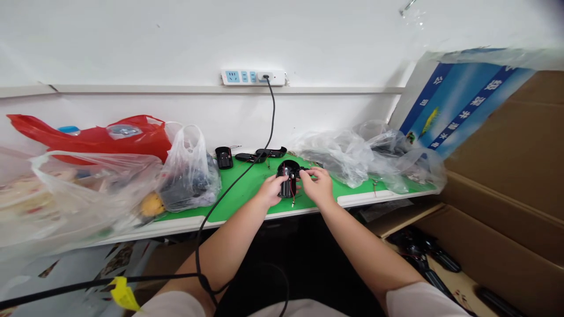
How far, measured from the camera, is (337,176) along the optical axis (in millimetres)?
490

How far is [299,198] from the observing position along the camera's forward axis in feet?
1.308

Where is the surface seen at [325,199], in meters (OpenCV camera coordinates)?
(0.093, 0.122, 0.316)

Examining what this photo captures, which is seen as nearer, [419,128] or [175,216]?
[175,216]

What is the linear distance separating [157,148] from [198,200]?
253 mm

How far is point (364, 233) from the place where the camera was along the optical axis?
0.281 meters

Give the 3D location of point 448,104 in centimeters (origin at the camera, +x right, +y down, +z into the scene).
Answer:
(47.0, -20.6, 39.9)

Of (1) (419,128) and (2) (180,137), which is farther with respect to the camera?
(1) (419,128)

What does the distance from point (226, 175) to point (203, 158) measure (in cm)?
20.6

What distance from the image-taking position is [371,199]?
42.3 cm

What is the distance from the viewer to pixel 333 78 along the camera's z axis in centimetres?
47.7

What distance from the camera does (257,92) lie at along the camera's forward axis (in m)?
0.445

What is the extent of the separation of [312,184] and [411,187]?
37.7 centimetres

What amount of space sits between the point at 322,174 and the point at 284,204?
16.5 centimetres

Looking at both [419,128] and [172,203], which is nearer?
[172,203]

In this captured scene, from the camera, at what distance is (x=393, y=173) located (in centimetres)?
46.8

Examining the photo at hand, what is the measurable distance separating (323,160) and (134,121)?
0.666 metres

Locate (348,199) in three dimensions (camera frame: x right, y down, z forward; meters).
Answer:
(0.190, 0.162, 0.417)

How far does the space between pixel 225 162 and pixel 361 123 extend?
2.037ft

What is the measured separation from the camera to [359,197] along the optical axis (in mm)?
425

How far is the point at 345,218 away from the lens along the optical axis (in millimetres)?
294
